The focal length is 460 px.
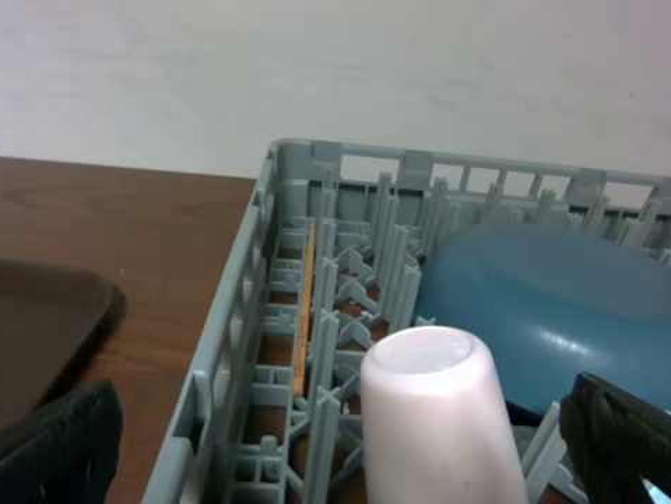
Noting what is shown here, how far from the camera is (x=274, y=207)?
0.428 metres

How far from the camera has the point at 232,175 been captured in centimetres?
60.7

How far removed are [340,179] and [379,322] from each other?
0.177 m

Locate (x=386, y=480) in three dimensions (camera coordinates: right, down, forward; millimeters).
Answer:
(21, 94, 185)

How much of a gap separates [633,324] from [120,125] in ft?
1.900

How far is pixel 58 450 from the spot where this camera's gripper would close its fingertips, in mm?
50

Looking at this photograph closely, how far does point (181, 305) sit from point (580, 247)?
30.8 cm

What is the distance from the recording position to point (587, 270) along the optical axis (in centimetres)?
28.2

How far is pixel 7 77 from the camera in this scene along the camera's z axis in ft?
1.781

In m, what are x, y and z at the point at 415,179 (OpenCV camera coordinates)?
(0.085, -0.076, 0.478)

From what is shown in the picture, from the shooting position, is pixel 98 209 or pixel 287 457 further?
pixel 98 209

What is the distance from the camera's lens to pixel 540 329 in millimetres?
233

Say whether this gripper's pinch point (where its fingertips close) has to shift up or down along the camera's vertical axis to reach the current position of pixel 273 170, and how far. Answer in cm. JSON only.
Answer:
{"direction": "up", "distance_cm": 10.8}

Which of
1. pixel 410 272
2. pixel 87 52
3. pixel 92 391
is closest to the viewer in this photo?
pixel 92 391

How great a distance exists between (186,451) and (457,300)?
6.64 inches

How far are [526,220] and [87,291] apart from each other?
43.0 cm

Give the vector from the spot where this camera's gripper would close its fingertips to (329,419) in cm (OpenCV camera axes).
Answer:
(-0.2, 3.7, 9.9)

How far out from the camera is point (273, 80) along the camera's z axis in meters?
0.546

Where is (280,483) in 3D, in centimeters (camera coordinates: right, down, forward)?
(-2.8, 11.9, 23.3)

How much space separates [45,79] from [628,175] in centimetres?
68.3

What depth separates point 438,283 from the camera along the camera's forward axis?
0.937 ft

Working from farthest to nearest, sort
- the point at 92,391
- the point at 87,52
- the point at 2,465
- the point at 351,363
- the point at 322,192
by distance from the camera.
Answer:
the point at 87,52 → the point at 322,192 → the point at 351,363 → the point at 92,391 → the point at 2,465

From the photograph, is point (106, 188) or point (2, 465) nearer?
point (2, 465)

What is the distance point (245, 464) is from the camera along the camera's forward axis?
24.1 cm

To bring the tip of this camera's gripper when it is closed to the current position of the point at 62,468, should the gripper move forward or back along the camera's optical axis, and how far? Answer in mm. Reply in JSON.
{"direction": "back", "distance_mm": 18}

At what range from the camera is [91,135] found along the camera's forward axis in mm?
578

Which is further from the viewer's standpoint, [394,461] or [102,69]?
[102,69]
